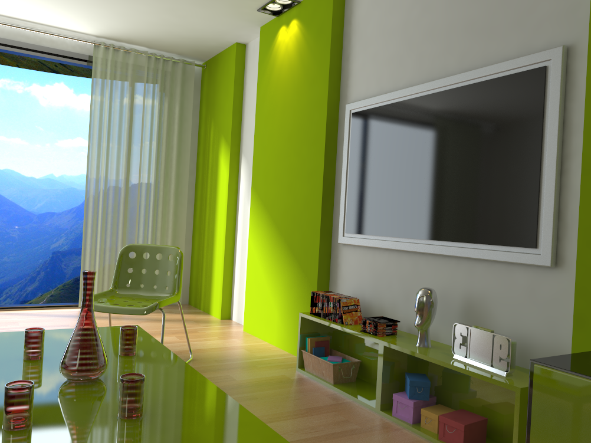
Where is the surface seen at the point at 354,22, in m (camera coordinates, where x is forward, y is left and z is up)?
(3.53, -0.40, 1.34)

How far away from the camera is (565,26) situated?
2.23 meters

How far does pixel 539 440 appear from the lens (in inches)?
62.7

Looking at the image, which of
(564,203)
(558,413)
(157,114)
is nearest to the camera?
(558,413)

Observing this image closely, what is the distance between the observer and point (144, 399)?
1758 mm

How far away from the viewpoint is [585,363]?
5.38 ft

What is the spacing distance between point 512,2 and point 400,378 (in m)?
1.95

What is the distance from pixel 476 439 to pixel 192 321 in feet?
9.98

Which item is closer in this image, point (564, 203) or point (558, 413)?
point (558, 413)

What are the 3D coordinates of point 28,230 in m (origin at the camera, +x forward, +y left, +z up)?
(10.41, 5.32, -0.19)

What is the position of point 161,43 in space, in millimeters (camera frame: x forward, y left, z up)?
(5102, 1306, 1741)

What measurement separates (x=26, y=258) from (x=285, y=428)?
9.57m

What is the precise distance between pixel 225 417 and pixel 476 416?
1318mm

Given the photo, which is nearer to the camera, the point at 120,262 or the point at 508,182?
the point at 508,182

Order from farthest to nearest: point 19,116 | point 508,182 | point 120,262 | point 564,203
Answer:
1. point 19,116
2. point 120,262
3. point 508,182
4. point 564,203

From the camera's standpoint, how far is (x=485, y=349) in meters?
2.28

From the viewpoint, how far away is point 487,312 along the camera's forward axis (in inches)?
98.8

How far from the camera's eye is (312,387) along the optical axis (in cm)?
308

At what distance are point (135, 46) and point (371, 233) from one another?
11.3 ft

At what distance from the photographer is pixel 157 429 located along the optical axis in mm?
1520

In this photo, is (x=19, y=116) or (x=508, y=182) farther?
(x=19, y=116)

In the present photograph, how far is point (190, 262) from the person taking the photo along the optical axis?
5.72 meters

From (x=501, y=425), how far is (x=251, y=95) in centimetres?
351
